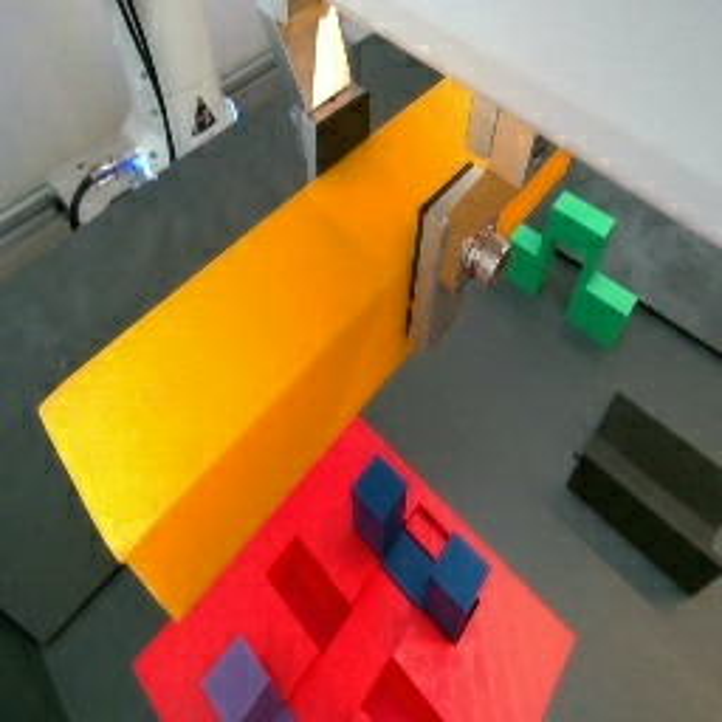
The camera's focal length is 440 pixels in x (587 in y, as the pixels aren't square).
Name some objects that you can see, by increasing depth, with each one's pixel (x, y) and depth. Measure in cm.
- purple block: [238, 686], 26.2 cm
- blue U-shaped block: [447, 585], 28.7 cm
- red square board: [334, 635], 36.0 cm
- black rectangular block: [652, 486], 42.6 cm
- green plastic block: [599, 306], 50.0 cm
- green plastic block: [528, 255], 53.6 cm

